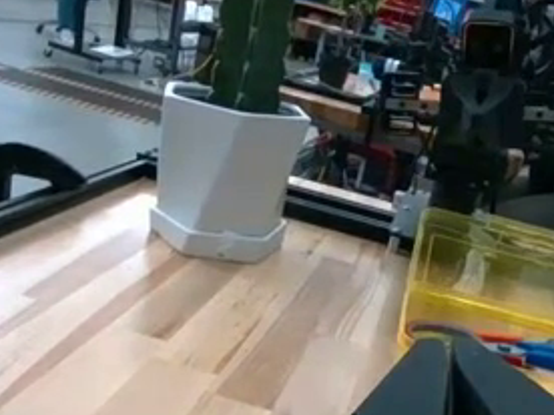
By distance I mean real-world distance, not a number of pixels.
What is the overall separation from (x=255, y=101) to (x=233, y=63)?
39 millimetres

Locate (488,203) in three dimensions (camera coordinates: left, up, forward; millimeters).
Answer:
(-242, 6, 720)

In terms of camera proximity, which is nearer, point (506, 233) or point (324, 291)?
point (324, 291)

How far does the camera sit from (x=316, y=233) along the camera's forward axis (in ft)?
2.50

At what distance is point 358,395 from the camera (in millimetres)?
445

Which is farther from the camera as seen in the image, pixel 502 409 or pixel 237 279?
pixel 237 279

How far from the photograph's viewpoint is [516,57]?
0.62 m

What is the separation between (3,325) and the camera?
463 mm

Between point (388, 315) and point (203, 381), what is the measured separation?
21.1cm

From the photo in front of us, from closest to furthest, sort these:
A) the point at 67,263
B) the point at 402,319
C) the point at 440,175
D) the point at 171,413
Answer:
the point at 171,413 < the point at 402,319 < the point at 67,263 < the point at 440,175

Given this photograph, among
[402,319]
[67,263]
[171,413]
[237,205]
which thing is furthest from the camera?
[237,205]

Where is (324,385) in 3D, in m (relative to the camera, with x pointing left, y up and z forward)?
(-0.033, -0.126, 0.452)

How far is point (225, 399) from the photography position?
1.368 feet

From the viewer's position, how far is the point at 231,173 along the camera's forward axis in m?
0.60

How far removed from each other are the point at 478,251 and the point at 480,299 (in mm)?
117

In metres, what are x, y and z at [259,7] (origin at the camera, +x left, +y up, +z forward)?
(0.012, 0.179, 0.611)

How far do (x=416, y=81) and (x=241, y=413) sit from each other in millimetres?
1527

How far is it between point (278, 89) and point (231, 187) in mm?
108

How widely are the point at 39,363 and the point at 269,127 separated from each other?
278 mm

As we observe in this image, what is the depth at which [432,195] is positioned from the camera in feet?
2.47

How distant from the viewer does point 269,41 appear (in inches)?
24.64

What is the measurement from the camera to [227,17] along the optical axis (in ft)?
2.05

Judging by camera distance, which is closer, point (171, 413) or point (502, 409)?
point (502, 409)
